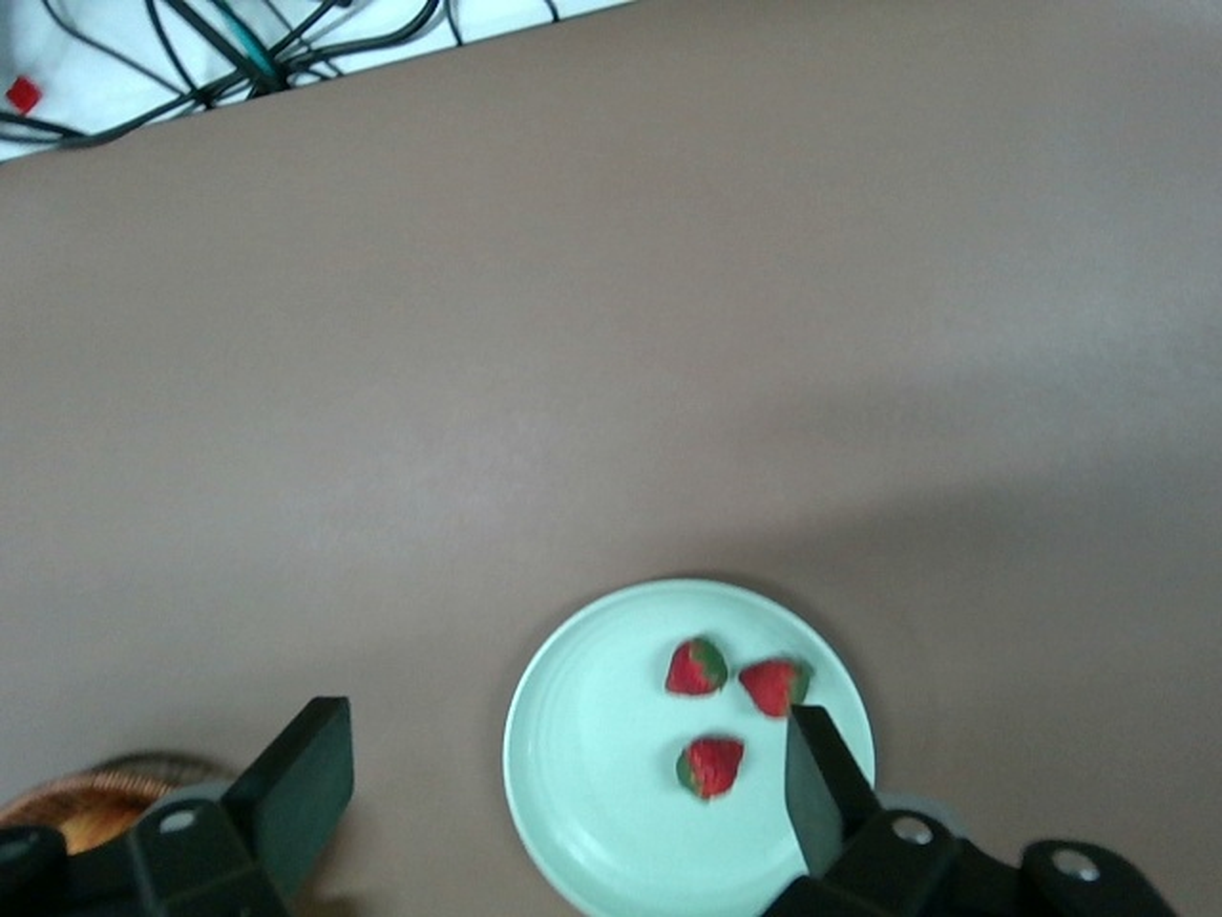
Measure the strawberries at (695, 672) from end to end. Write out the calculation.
Actual size ≈ 3.0 cm
Edges: (695, 639), (695, 696)
Size in the image = 696 − 639 = 57 px
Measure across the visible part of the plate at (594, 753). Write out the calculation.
Actual size ≈ 19.9 cm
Edges: (503, 747), (873, 747)
Size in the image = 873 − 503 = 370 px
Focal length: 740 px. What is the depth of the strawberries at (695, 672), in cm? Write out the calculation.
Distance = focal length × actual size ÷ size in the image = 740 × 3.0 ÷ 57 = 38.9 cm
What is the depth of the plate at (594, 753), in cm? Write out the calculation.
Distance = focal length × actual size ÷ size in the image = 740 × 19.9 ÷ 370 = 39.8 cm
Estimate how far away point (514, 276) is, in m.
0.426
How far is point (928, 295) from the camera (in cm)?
40.5
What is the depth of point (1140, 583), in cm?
39.7
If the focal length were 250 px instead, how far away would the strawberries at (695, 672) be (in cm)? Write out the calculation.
Distance = focal length × actual size ÷ size in the image = 250 × 3.0 ÷ 57 = 13.2 cm
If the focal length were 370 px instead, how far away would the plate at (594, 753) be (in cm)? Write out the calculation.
Distance = focal length × actual size ÷ size in the image = 370 × 19.9 ÷ 370 = 19.9 cm
